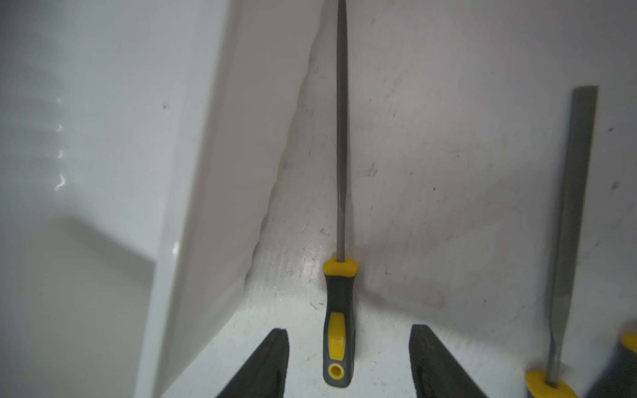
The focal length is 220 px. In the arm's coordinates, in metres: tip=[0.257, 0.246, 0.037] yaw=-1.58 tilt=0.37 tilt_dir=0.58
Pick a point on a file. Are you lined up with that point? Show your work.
File: pixel (339, 300)
Going straight down, the gripper lands at: (333, 309)
Gap right in the image ≈ 0.003 m
Gap up in the image ≈ 0.004 m
Image right, in the arm's axes = (cos(yaw), sin(yaw)) = (cos(-1.58), sin(-1.58)) = (-0.009, -1.000)
Image up, in the arm's axes = (-sin(yaw), cos(yaw)) = (1.000, -0.009)
Move = gap right × image right + gap up × image up = 0.003 × (-0.009, -1.000) + 0.004 × (1.000, -0.009) = (0.004, -0.003) m
Goal = tip + move = (0.257, 0.246) + (0.004, -0.003) = (0.261, 0.243) m
Distance to move = √(0.004² + (-0.003)²) = 0.005 m
Lined up (within 0.02 m)? 0.005 < 0.02, so yes
